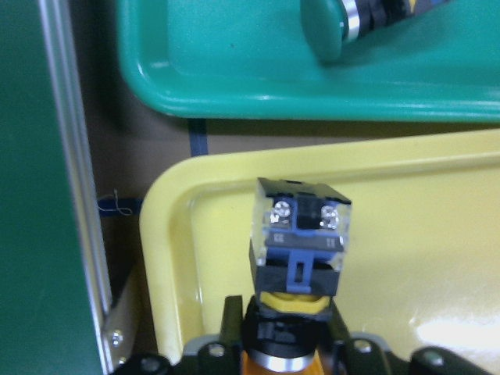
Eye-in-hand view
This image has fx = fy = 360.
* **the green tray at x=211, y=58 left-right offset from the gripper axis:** 34 millimeters left
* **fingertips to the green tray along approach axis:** 51 millimeters
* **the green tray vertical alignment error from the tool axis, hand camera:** 123 millimeters up
